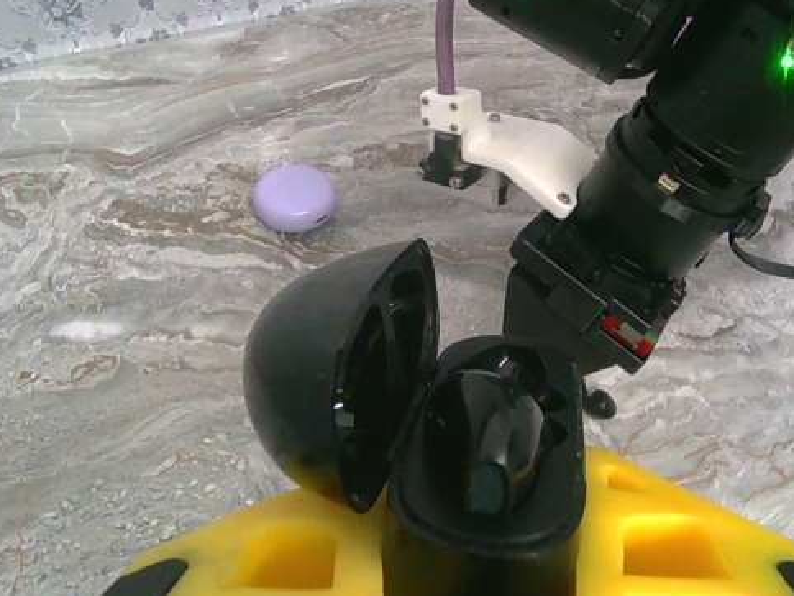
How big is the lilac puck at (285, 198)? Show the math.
Actual span ~ 4.8 cm
Opposite edges: (253, 198), (335, 198)
Span in pixels = 335 - 253 = 82 px
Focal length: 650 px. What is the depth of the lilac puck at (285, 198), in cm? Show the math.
Distance from the camera = focal length * actual span / span in pixels = 650 * 4.8 / 82 = 38.0 cm
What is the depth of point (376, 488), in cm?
7.1
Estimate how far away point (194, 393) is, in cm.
31.1
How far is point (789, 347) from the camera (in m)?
0.382
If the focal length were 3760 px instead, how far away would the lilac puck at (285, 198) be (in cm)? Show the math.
Distance from the camera = focal length * actual span / span in pixels = 3760 * 4.8 / 82 = 220.1 cm
